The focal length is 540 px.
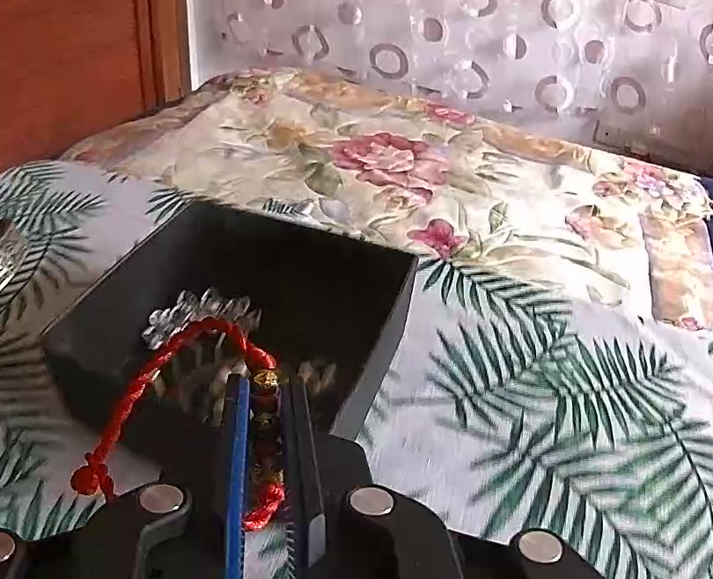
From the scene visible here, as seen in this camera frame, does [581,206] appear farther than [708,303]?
Yes

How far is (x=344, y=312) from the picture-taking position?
0.276m

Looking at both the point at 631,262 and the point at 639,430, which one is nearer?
the point at 639,430

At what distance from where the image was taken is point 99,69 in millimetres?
1090

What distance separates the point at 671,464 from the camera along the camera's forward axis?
0.235 m

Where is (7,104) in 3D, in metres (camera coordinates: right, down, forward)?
(-0.682, -0.368, 0.867)

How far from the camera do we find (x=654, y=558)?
195 mm

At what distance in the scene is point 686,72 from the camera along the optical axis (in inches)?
62.48

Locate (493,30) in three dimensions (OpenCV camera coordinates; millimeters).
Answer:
(532, -928, 1784)

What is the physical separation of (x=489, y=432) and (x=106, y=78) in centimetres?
123.1

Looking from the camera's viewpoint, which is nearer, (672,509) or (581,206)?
(672,509)

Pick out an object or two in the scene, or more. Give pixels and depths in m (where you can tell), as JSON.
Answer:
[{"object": "palm-leaf bedspread", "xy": [577, 424], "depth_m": 0.256}, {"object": "red cord bracelet", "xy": [180, 362]}, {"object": "black box", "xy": [383, 336], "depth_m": 0.223}]

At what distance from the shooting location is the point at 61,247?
13.21 inches

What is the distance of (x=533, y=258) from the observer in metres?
0.869

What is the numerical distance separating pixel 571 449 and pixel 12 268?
0.251 m

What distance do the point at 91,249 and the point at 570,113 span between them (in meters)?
1.936

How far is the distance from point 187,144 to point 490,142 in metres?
0.704

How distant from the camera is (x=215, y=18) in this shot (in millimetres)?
2061
